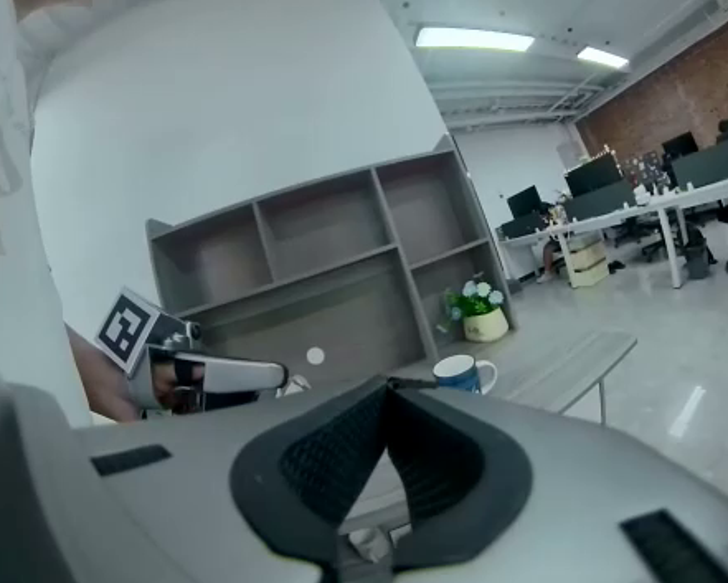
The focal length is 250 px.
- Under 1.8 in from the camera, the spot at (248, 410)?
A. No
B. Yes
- A
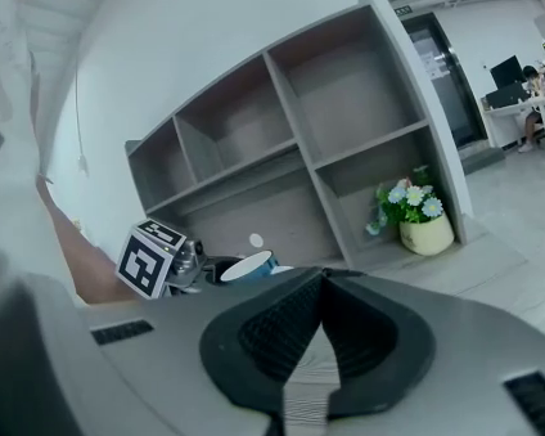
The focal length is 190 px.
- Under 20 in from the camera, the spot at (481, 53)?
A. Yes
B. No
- B
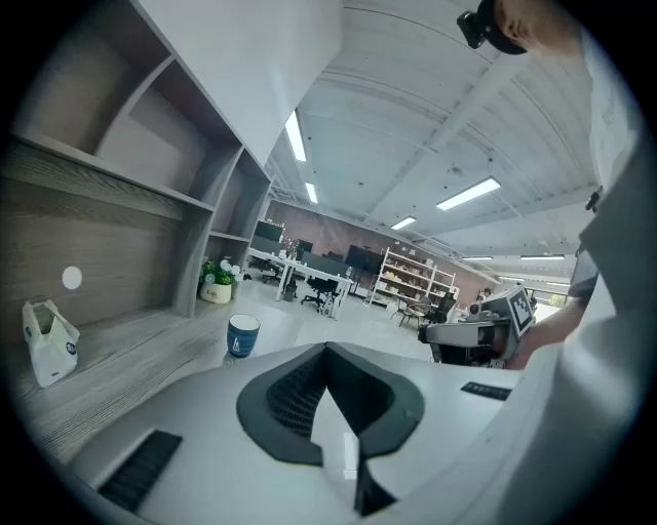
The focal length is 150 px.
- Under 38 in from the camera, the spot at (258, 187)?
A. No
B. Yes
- B
